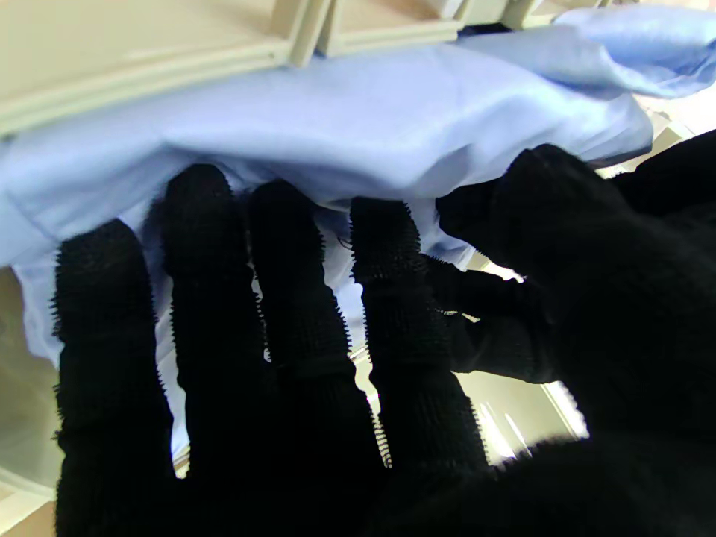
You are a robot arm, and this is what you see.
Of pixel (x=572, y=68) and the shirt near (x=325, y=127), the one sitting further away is pixel (x=572, y=68).
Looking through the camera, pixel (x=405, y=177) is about 96 mm away.
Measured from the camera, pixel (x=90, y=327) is 78 mm away.
